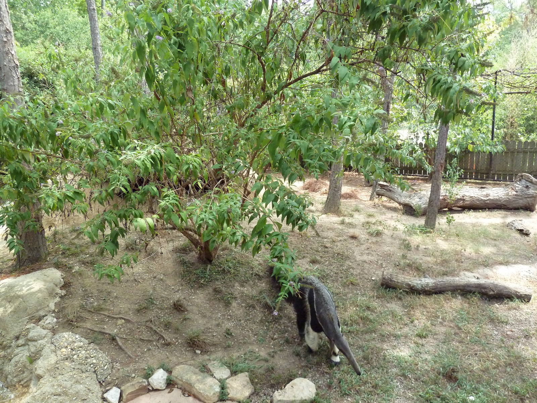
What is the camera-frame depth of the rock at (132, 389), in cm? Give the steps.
Opposite edges: (121, 394), (147, 382)
Physical size across the line of sight ≈ 19.9 cm
Size in the image = sqrt((147 - 121)^2 + (394 - 382)^2) = 29 px
Focal length ≈ 390 px
Distance from the camera = focal length * physical size / size in the image = 390 * 19.9 / 29 = 267.6 cm
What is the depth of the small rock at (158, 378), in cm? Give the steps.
Opposite edges: (160, 368), (160, 390)
Physical size across the line of sight ≈ 15.5 cm
Size in the image = 390 - 368 = 22 px
Distance from the camera = focal length * physical size / size in the image = 390 * 15.5 / 22 = 274.8 cm
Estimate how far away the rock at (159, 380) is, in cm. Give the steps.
Opposite edges: (160, 368), (160, 390)
Physical size across the line of sight ≈ 15.5 cm
Size in the image = 390 - 368 = 22 px
Distance from the camera = focal length * physical size / size in the image = 390 * 15.5 / 22 = 274.8 cm
